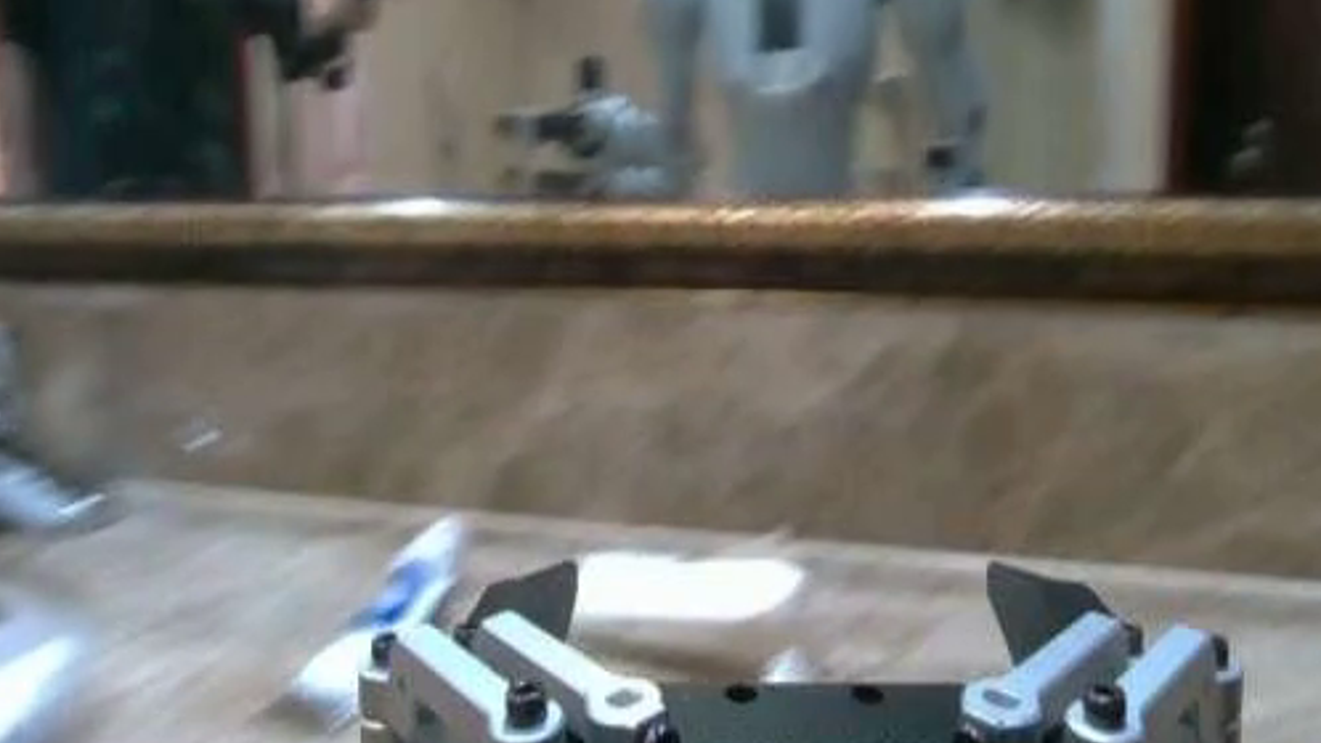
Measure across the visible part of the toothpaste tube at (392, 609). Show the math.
True size: about 13.9 cm
Endpoints: (308, 720), (457, 524)
Apparent size = sqrt((457 - 308)^2 + (720 - 524)^2) = 246 px
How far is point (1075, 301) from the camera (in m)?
0.52
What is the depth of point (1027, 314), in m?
0.52
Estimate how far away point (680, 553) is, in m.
0.58
